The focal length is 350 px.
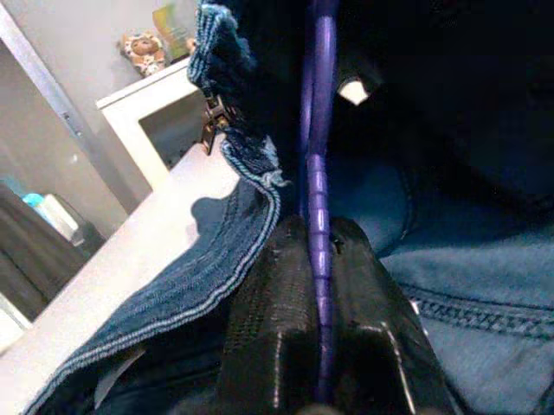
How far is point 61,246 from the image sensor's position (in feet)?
3.539

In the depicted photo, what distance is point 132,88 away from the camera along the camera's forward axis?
879 millimetres

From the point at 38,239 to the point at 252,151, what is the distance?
1.200 meters

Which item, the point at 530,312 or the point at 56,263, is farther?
the point at 56,263

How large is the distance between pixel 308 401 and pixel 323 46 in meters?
0.067

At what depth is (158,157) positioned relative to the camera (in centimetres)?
90.9

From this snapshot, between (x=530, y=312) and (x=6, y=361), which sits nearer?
(x=530, y=312)

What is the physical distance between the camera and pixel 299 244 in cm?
7.3

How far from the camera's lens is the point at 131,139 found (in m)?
0.879

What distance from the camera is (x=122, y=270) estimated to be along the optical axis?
388mm

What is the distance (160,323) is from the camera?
90 mm

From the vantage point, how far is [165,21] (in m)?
1.112

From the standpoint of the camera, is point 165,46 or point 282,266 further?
point 165,46

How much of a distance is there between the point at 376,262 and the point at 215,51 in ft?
0.178

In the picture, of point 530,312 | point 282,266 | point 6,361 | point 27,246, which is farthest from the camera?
point 27,246

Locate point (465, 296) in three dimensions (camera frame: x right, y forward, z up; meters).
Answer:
(0.065, 0.122, -0.031)

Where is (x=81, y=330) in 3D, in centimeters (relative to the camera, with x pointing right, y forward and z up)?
(-17.9, 31.4, -11.1)

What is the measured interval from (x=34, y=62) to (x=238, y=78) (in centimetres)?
135.8

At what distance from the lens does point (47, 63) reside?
1.115 metres

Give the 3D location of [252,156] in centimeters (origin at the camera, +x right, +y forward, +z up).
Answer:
(-0.7, 8.6, 1.2)

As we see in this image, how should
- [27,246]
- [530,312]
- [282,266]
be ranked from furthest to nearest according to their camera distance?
1. [27,246]
2. [530,312]
3. [282,266]

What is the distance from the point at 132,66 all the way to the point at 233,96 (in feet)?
4.208

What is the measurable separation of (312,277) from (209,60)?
4.9 cm
